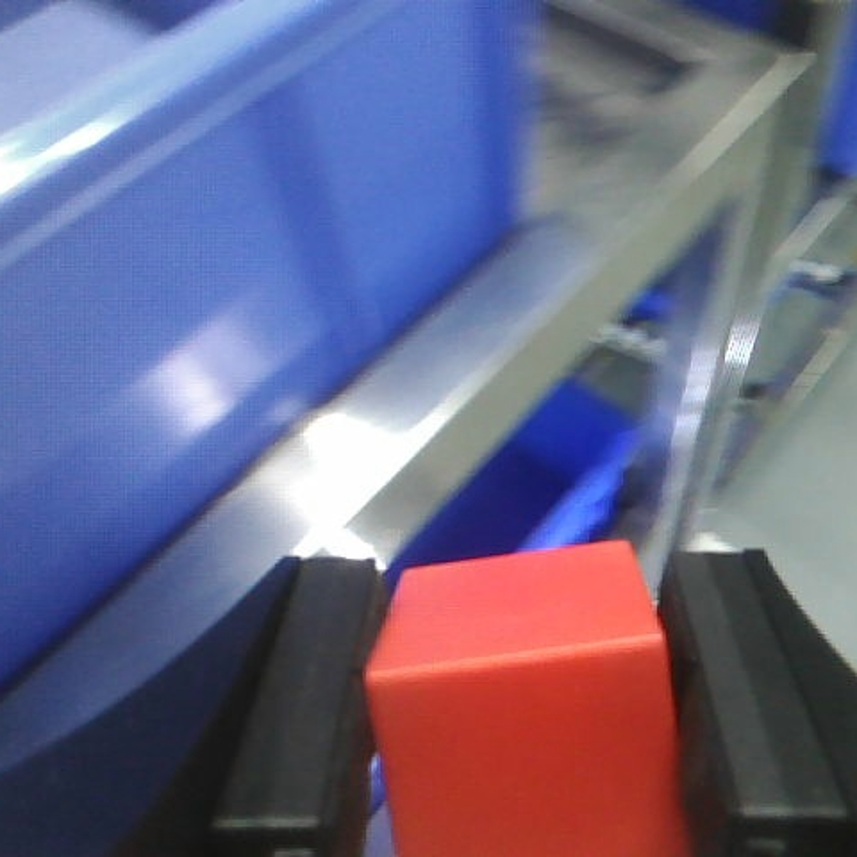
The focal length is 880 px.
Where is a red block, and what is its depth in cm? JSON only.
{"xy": [520, 697], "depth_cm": 9.9}
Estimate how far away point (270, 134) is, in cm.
25.1
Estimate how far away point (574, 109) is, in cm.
48.3
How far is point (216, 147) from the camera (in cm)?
23.5
